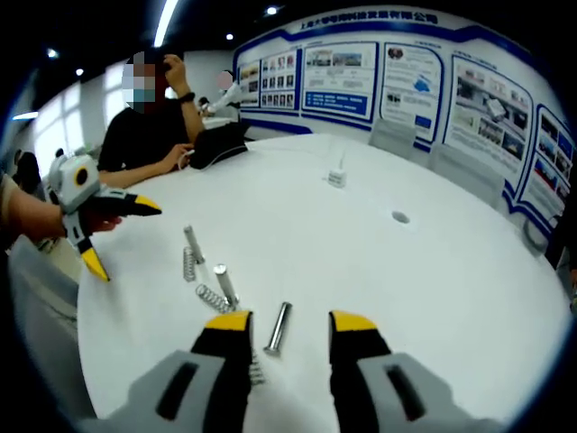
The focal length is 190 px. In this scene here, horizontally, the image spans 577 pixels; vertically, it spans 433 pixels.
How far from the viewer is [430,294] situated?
195 mm

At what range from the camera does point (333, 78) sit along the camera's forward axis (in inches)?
72.54

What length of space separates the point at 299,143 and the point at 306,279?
2.260 ft

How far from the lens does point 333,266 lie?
0.789 feet

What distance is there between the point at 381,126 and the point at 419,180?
4.483 ft

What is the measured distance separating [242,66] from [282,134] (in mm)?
2184

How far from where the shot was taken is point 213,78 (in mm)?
3181

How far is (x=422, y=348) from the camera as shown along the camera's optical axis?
0.451 feet

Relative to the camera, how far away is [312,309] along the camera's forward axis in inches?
7.44

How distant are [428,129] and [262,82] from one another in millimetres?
2950

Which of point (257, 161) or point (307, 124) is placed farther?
point (307, 124)

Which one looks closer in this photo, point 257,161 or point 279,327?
point 279,327

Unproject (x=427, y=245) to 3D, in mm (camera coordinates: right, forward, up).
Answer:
(244, 276, -41)

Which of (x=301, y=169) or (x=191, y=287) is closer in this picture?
(x=191, y=287)

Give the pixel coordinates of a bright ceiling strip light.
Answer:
[165, 22]

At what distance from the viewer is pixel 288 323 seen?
0.175 meters

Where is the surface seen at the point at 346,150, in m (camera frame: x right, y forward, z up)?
(0.232, 0.738, 0.308)

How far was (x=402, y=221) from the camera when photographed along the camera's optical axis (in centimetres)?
33.3
